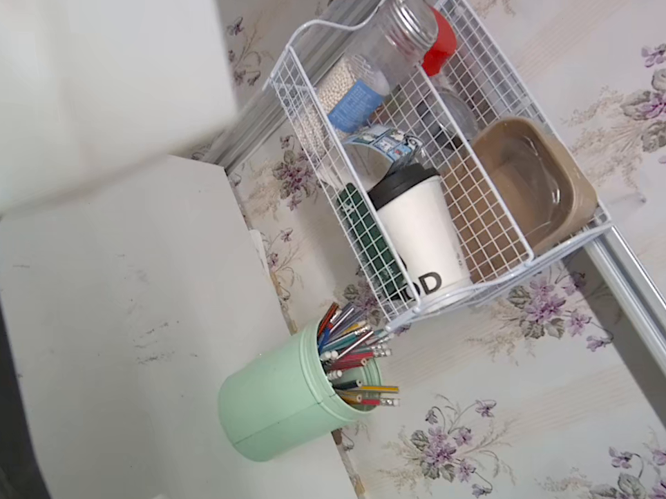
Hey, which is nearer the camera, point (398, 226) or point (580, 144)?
point (398, 226)

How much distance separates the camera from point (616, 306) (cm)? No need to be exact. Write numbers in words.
fifty-six centimetres

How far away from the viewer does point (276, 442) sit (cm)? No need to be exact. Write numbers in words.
forty-eight centimetres

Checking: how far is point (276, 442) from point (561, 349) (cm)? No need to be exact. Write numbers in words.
thirty-three centimetres

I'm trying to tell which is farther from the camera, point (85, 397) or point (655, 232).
point (655, 232)

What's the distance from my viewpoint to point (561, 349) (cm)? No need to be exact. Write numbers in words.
fifty-eight centimetres

